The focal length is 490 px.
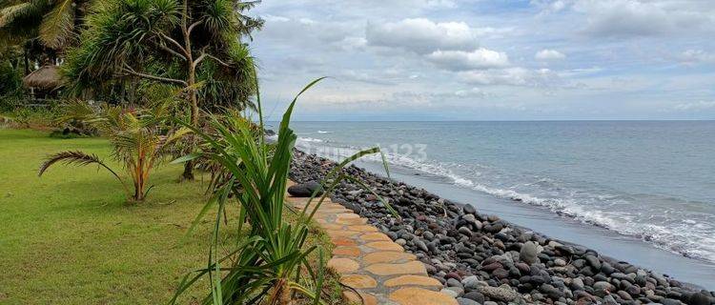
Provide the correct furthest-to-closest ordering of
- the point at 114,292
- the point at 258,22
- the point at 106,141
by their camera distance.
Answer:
1. the point at 258,22
2. the point at 106,141
3. the point at 114,292

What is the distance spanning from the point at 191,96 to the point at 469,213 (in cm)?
413

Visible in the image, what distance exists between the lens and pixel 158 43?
23.1ft

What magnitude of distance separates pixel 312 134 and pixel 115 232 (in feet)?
136

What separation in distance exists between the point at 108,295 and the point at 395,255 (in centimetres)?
180

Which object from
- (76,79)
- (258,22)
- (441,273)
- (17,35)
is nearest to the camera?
(441,273)

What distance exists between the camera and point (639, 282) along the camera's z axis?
14.3ft

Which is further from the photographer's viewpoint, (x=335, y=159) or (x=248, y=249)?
(x=335, y=159)

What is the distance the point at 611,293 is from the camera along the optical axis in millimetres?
4078

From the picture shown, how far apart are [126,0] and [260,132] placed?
5.17 meters

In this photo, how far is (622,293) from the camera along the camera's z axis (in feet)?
13.2

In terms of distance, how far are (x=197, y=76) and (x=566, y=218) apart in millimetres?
8808

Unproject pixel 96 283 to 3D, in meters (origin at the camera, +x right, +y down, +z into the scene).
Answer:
(-1.61, 0.81, 3.05)

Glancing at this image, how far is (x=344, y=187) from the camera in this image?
770 cm

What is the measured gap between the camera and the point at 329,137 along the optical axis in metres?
38.6

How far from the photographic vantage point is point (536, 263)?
443 cm

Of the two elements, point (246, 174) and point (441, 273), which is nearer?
point (246, 174)

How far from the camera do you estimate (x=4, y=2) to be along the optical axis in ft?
64.1

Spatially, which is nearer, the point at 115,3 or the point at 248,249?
the point at 248,249

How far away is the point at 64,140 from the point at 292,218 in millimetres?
12438

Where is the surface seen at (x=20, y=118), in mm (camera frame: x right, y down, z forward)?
(-12453, -1251, 18281)

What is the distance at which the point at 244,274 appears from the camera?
2025 millimetres

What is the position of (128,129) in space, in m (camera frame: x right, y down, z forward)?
(-2.34, -0.24, 5.04)
